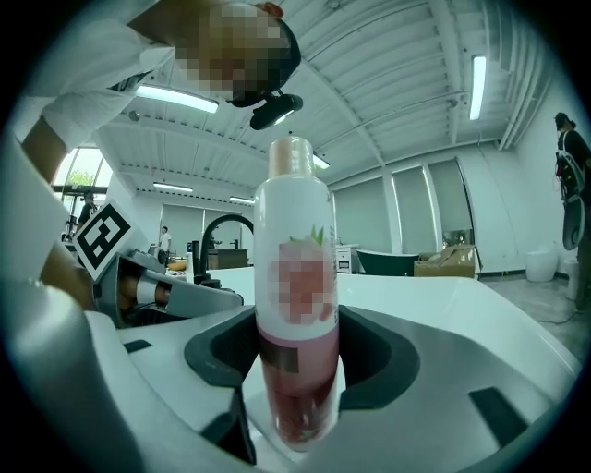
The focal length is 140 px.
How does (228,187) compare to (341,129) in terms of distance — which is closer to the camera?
(341,129)

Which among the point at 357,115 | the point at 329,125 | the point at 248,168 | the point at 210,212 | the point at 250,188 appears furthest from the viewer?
the point at 210,212

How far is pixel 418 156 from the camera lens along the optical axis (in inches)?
95.98

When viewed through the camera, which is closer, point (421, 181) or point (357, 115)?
point (357, 115)

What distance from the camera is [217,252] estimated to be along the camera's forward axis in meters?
1.848

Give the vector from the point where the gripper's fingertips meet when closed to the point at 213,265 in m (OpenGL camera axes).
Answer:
(-1.366, -0.402, -1.909)

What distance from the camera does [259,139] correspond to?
241.1 centimetres

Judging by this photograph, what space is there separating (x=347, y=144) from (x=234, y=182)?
3.451 m

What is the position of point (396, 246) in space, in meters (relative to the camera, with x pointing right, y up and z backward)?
(2.340, -0.210, -2.931)

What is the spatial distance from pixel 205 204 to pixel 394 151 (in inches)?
261.84

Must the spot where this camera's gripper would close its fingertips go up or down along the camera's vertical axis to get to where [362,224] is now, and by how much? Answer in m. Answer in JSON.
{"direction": "up", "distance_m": 0.395}

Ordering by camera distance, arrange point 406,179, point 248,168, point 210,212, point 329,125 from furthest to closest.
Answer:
point 210,212 → point 248,168 → point 406,179 → point 329,125

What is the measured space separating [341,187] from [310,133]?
2.060 m

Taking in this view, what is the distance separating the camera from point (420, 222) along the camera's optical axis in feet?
8.411

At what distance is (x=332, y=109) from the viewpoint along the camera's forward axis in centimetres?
175.5

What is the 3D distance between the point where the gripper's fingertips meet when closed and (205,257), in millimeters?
459

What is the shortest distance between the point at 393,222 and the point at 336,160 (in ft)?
6.877

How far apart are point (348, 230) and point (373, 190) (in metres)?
1.307

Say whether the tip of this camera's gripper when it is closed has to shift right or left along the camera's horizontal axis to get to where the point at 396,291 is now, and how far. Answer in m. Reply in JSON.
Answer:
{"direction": "right", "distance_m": 0.381}

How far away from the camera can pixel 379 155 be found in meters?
2.625

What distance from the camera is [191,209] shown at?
188.33 inches

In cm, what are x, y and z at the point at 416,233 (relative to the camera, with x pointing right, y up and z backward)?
(270.7, 9.6, -262.8)

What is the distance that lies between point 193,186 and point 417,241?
667.6cm

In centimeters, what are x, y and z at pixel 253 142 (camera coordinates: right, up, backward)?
(-93.4, 195.0, -246.3)

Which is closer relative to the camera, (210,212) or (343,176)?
(343,176)

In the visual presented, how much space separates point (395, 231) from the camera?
2959mm

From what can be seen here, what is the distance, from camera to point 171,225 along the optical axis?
4271 millimetres
